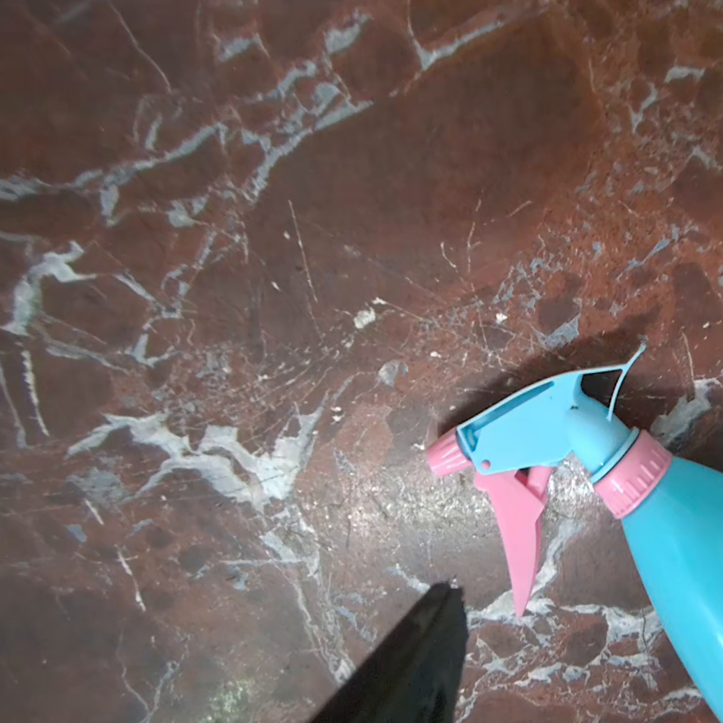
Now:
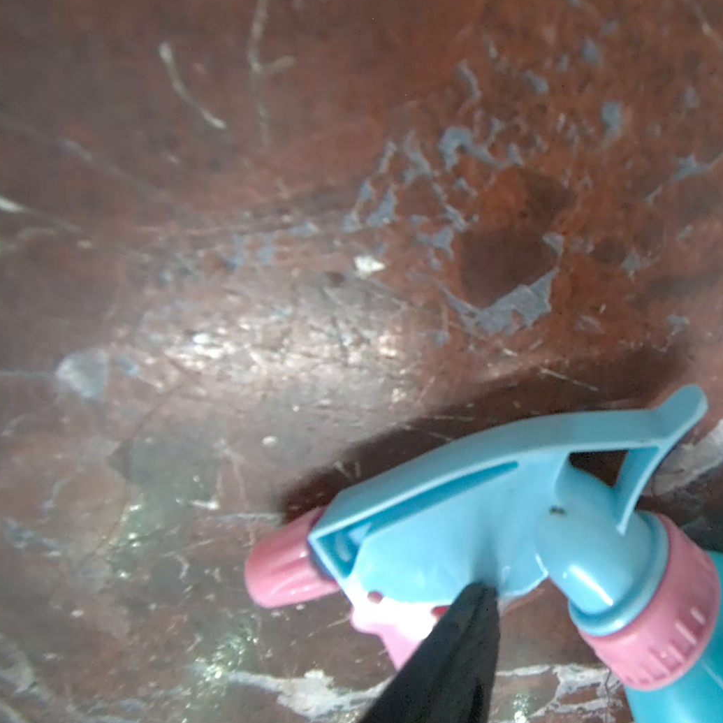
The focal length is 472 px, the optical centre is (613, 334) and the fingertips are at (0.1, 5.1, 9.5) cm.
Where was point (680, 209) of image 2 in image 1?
[632, 282]
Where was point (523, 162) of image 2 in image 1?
[562, 268]
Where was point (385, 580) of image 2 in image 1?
[491, 453]
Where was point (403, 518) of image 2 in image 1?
[500, 416]
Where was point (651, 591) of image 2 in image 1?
[625, 450]
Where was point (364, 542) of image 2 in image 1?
[481, 431]
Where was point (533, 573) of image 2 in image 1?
[564, 448]
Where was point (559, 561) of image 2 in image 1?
[575, 436]
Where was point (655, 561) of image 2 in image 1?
[629, 437]
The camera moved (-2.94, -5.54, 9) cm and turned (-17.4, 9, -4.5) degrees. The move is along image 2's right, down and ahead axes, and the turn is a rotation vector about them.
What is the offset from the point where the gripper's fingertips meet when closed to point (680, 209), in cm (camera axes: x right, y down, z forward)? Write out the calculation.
Same point in image 1: (632, 282)
Lens distortion: small
With the camera's turn undone = (632, 282) rotated by (17.4, -9, 4.5) degrees = (566, 125)
Shift in x = 566 − 680 = -114 px
Pixels from centre = 566 − 613 = -47 px
Depth = (focal length × move right − pixels from centre × move ahead) ÷ shift = (472 × (-2.94) − (-47) × 9) ÷ (-114) = (-1387.68 − (-423)) ÷ (-114) = -964.68 ÷ (-114) = 8.5 cm
Right of the camera = (x − centre x) × depth ÷ focal length = (680 − 613) × 8.5 ÷ 472 = 1.2 cm
Down from the camera = (y − centre y) × depth ÷ focal length = (209 − 334) × 8.5 ÷ 472 = -2.3 cm
Offset = (right, down, depth) − fingertips = (1.2, -2.3, 8.5) − (0.1, 5.1, 9.5) = (1.1, -7.4, -1.0) cm
Would closing now pinch that exact spot? no
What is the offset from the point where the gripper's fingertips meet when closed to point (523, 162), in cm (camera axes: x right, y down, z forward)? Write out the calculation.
Same point in image 1: (562, 268)
Lens distortion: small
With the camera's turn undone = (562, 268) rotated by (17.4, -9, 4.5) degrees = (488, 98)
Shift in y = 98 − 162 = -64 px
Pixels from centre = 98 − 334 = -236 px
Depth = (focal length × move down − pixels from centre × move ahead) ÷ shift = (472 × (-5.54) − (-236) × 9) ÷ (-64) = (-2614.88 − (-2124)) ÷ (-64) = -490.88 ÷ (-64) = 7.7 cm
Right of the camera ≈ -1.5 cm
Down from the camera ≈ -2.6 cm
Offset = (right, down, depth) − fingertips = (-1.5, -2.6, 7.7) − (0.1, 5.1, 9.5) = (-1.6, -7.7, -1.8) cm
Would closing now pinch that exact spot? no
